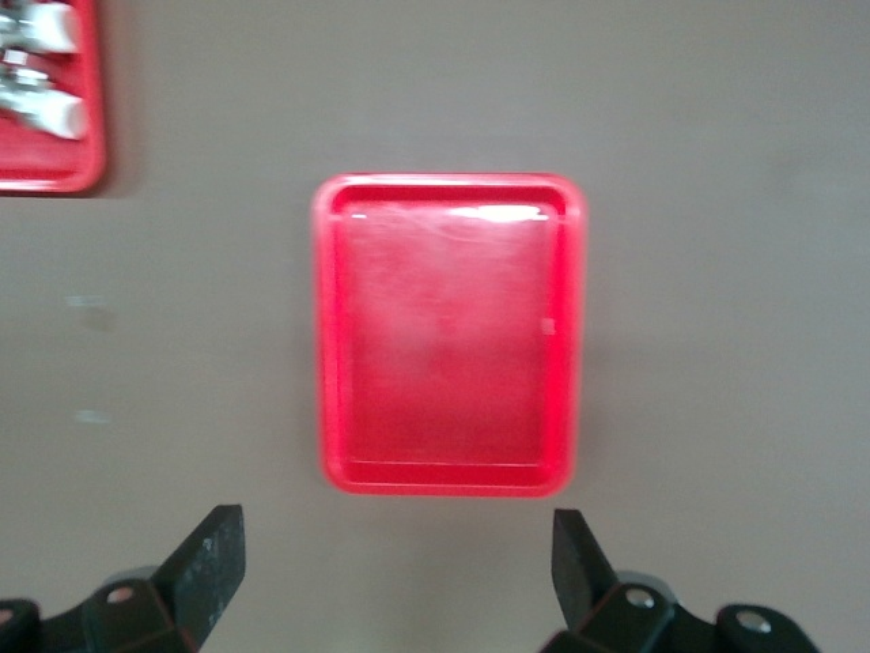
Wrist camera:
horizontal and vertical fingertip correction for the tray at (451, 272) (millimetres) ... right 29, up 73
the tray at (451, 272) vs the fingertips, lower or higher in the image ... higher
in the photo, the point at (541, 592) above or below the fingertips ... below
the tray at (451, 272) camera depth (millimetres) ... 552
